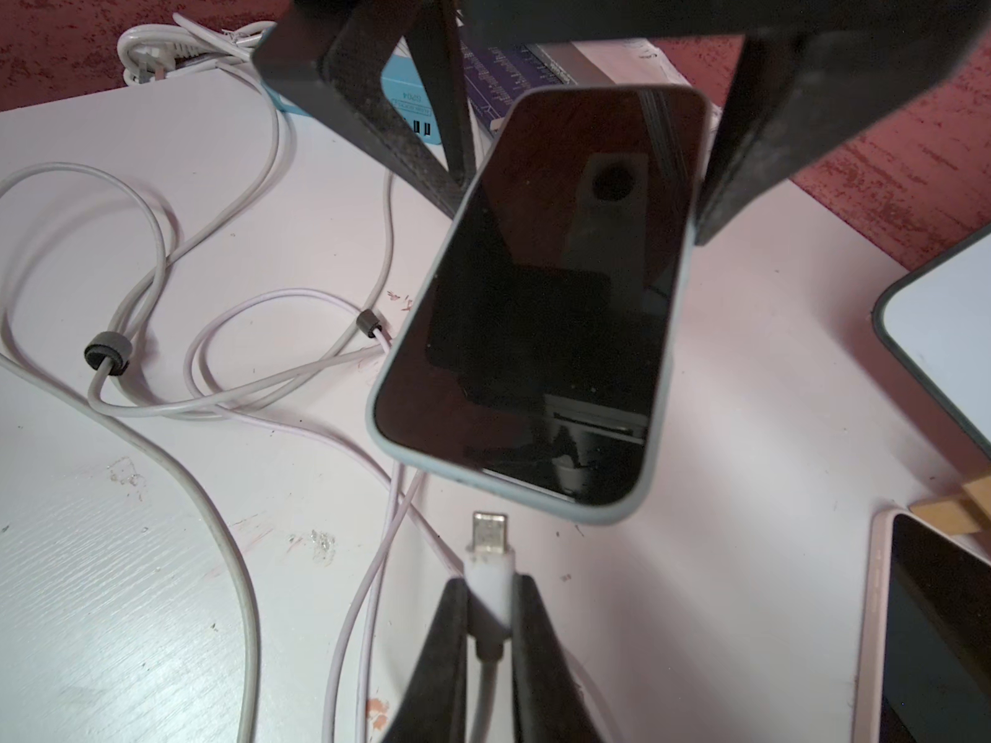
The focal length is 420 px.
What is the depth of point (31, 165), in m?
0.308
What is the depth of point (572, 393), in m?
0.101
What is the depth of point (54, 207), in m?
0.294
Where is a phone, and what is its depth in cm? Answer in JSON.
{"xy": [541, 308], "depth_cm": 11.5}
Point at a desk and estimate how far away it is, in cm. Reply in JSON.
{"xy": [58, 579], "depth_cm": 19.5}
